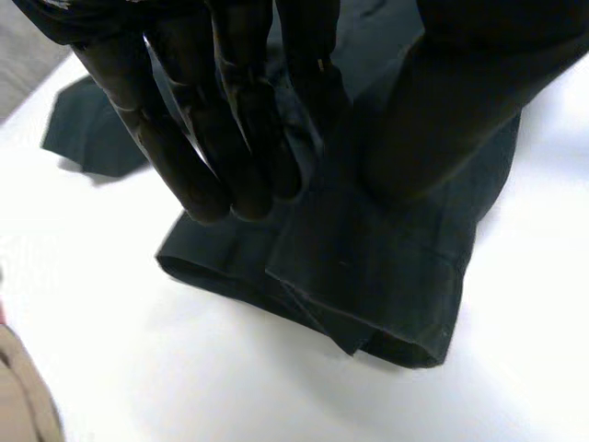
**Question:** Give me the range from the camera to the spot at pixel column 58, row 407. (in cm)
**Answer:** Approximately 23.5 centimeters.

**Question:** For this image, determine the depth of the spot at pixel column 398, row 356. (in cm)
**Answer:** It's roughly 17.0 centimeters from the lens.

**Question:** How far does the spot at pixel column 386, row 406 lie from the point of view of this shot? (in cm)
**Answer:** Maybe 16.3 centimeters.

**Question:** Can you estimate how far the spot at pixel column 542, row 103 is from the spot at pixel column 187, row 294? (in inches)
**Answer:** About 10.0 inches apart.

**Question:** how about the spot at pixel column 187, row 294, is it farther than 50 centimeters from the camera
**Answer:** nope

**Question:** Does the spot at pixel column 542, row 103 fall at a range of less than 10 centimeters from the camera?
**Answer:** nope

